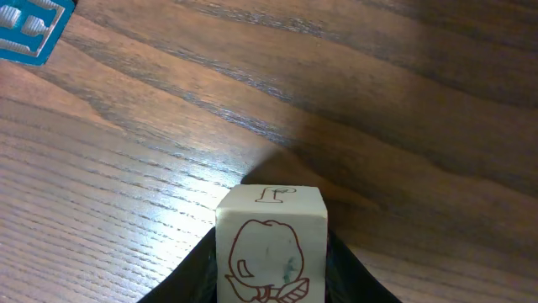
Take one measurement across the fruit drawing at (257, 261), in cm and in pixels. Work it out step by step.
Physical size ≈ 2.1 cm
Edge pixels: (229, 261), (303, 261)
Apparent size = 303 - 229 = 74 px
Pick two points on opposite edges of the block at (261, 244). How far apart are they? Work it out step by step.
Physical size ≈ 3.0 cm
Edge pixels: (216, 244), (326, 244)
Apparent size = 326 - 216 = 110 px
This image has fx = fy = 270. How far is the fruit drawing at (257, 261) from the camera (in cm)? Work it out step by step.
Distance from the camera = focal length * physical size / apparent size = 270 * 2.1 / 74 = 7.7 cm
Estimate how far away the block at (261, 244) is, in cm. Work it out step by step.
Distance from the camera = focal length * physical size / apparent size = 270 * 3.0 / 110 = 7.4 cm
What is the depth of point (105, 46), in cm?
10.6
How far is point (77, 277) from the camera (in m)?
0.121
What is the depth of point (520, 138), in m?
0.088
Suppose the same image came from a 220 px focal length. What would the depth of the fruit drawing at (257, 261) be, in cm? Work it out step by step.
Distance from the camera = focal length * physical size / apparent size = 220 * 2.1 / 74 = 6.2 cm
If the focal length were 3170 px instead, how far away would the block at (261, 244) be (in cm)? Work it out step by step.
Distance from the camera = focal length * physical size / apparent size = 3170 * 3.0 / 110 = 86.5 cm
